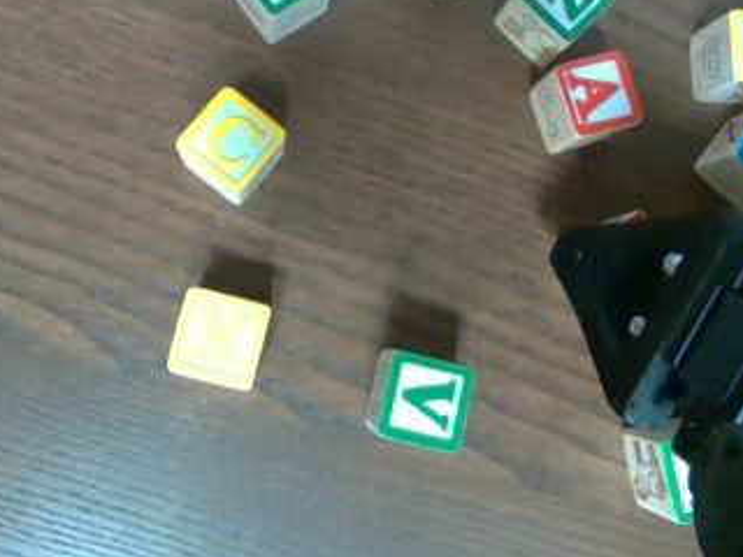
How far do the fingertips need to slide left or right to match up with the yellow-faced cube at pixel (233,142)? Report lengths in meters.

Left 0.032 meters.

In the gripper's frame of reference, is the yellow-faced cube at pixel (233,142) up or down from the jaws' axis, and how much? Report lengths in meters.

Down 0.029 meters.

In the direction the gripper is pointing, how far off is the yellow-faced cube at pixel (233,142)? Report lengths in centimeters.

18.5 centimeters.

